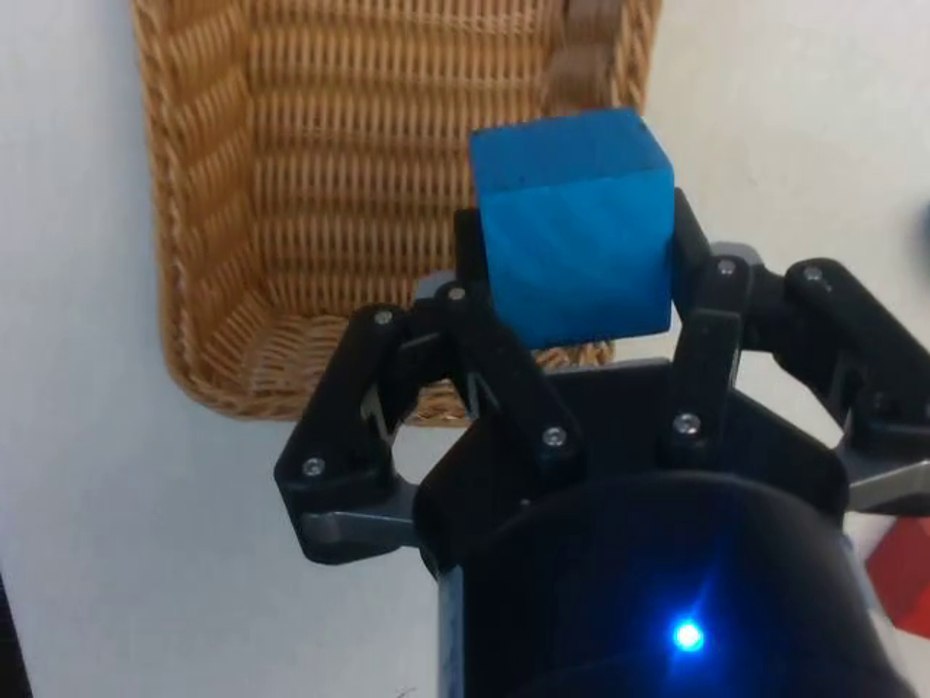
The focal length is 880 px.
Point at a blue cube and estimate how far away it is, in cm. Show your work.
Pixel: (576, 189)
Edges: (486, 243), (673, 214)
Apparent size = √((673 - 486)² + (243 - 214)²) = 189 px
Real size ≈ 4.2 cm
Depth = focal length · real size / apparent size = 880 · 4.2 / 189 = 19.6 cm
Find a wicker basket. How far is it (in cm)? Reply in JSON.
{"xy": [311, 122], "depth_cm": 38.0}
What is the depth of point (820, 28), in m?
0.38
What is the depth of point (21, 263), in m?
0.42
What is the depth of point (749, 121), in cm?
39.9
